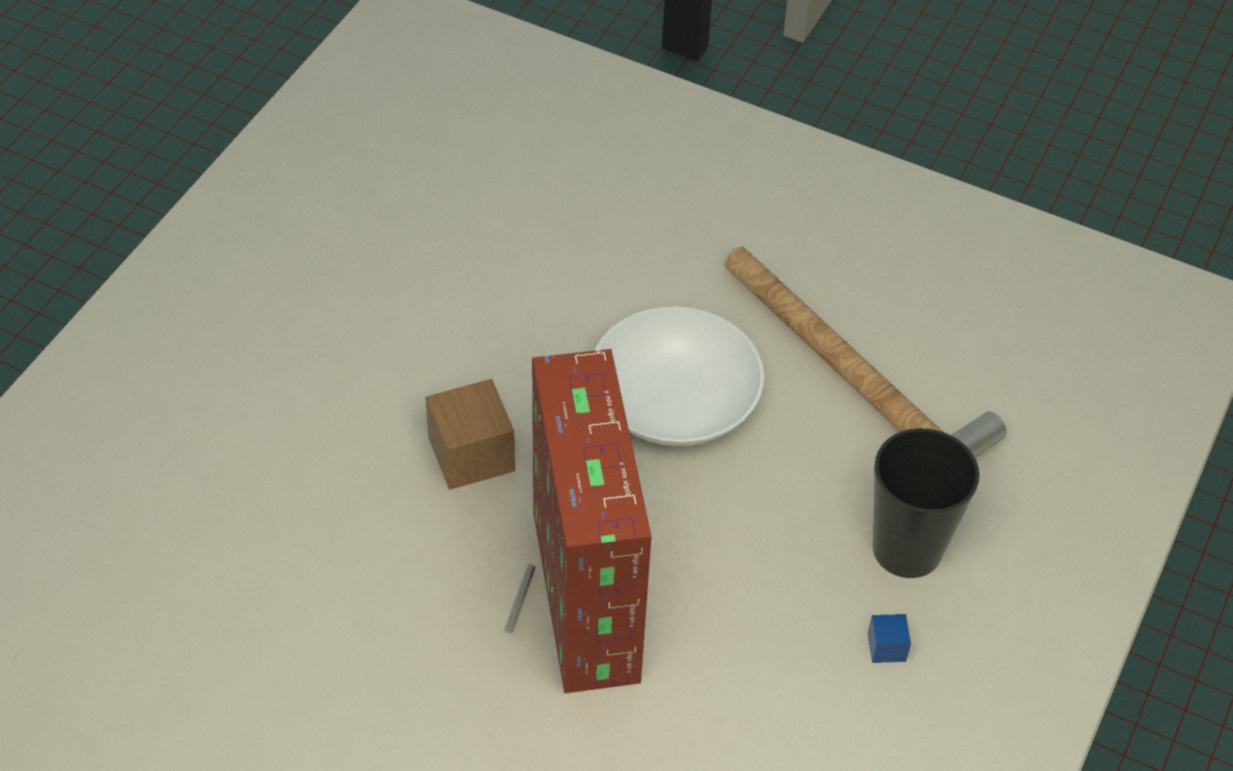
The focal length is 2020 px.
The depth of the box at pixel 590,519 is 1.40 meters.
By my estimate, the spot at 816,327 is 1.75 meters from the camera.
The cube at pixel 470,434 sits 1.63 meters from the camera.
In this image, the depth of the spot at 690,387 is roughly 1.73 meters.
